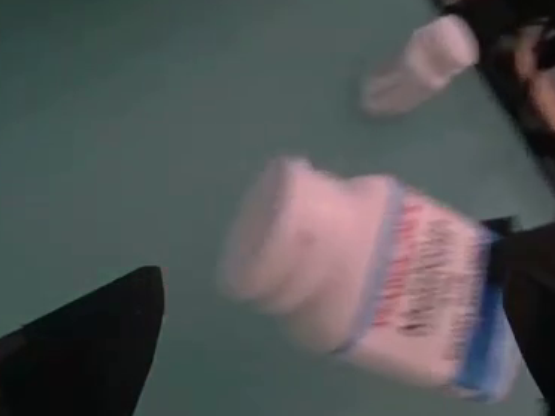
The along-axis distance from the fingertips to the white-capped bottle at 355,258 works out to 0.019 m.
